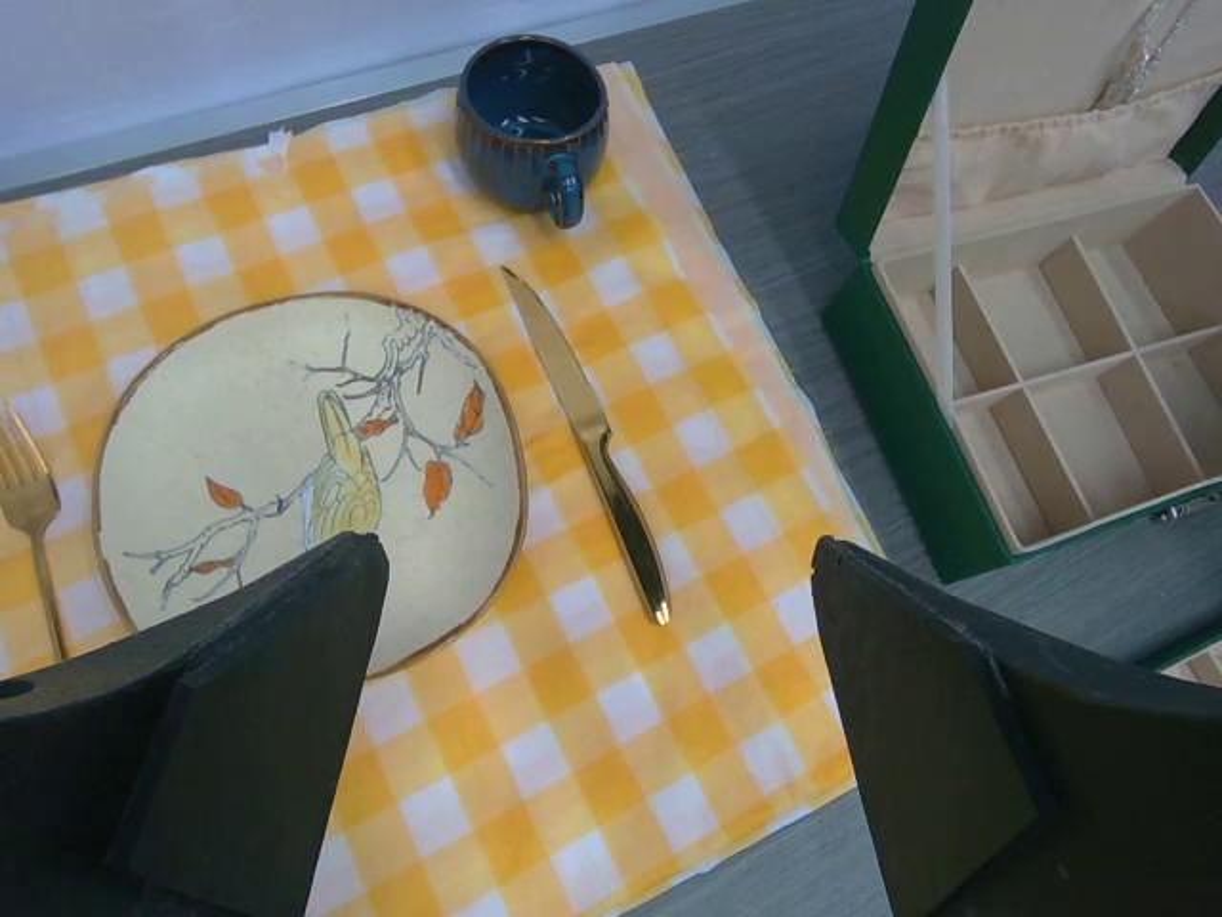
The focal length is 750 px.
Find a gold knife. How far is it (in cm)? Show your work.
Position in the image: (592, 428)
Opposite edges: (528, 284), (669, 616)
Apparent size = sqrt((669 - 528)^2 + (616 - 284)^2) = 361 px
Physical size: about 19.8 cm
Distance from the camera = focal length * physical size / apparent size = 750 * 19.8 / 361 = 41.1 cm
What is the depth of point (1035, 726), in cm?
7.4
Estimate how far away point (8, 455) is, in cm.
35.5
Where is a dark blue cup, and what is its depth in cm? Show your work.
Position in the image: (531, 96)
Opposite edges: (501, 201), (559, 42)
Apparent size = sqrt((559 - 501)^2 + (201 - 42)^2) = 169 px
Physical size: about 9.1 cm
Distance from the camera = focal length * physical size / apparent size = 750 * 9.1 / 169 = 40.4 cm
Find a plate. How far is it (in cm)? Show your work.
Position in the image: (308, 419)
Opposite edges: (107, 433), (523, 514)
Apparent size = sqrt((523 - 107)^2 + (514 - 433)^2) = 424 px
Physical size: about 19.5 cm
Distance from the camera = focal length * physical size / apparent size = 750 * 19.5 / 424 = 34.5 cm
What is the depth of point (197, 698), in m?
0.08
